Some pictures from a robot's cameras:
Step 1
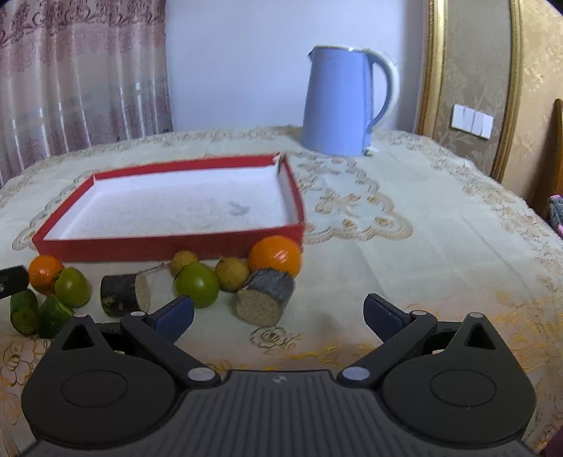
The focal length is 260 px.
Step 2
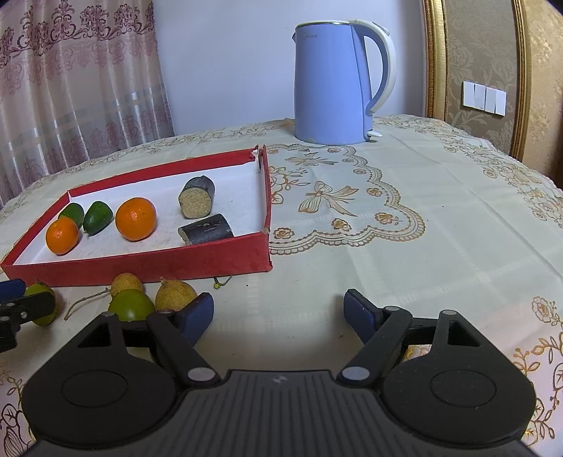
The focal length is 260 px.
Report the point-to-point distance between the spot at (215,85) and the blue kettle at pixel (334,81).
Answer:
Around 89.6 centimeters, point to point.
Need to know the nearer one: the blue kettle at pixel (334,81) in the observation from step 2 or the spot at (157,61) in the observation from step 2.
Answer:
The blue kettle at pixel (334,81) in the observation from step 2 is closer.
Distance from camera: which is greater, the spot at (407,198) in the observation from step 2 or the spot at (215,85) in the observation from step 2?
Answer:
The more distant is the spot at (215,85) in the observation from step 2.
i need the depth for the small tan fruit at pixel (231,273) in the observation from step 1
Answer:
About 20.3 centimeters.
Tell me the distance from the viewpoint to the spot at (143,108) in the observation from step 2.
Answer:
111.6 centimeters.
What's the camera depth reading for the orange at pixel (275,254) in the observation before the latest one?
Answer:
Its depth is about 20.0 centimeters.
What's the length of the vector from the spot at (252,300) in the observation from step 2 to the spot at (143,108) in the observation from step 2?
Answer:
~135.3 centimeters
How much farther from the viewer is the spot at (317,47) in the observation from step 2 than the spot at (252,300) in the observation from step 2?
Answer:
Estimated 18.3 centimeters.
